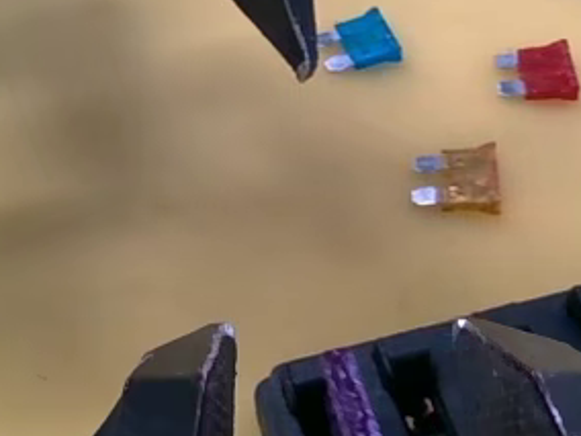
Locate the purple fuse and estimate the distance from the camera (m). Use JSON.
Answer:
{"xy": [350, 418], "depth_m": 0.119}

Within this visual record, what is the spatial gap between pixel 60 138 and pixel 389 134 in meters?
0.076

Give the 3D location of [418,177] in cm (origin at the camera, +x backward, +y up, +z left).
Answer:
(-17.4, 0.9, -2.7)

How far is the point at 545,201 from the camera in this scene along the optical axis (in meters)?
0.170

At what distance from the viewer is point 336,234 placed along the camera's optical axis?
0.550 ft

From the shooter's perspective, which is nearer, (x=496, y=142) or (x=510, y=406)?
(x=510, y=406)

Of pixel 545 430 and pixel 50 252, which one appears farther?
pixel 50 252

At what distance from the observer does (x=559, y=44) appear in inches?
7.55

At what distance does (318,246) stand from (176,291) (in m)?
0.031

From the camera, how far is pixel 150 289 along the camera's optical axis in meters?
0.161

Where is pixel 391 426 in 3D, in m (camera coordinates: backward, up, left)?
(-0.122, -0.032, -0.015)

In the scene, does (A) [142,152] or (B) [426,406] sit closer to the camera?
(B) [426,406]

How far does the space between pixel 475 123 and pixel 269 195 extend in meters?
0.051

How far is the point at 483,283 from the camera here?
0.159m

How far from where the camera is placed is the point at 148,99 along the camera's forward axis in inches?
7.52

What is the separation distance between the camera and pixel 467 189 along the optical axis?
0.169m

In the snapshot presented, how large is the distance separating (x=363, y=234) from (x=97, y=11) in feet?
0.314

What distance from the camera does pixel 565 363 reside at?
0.264 ft
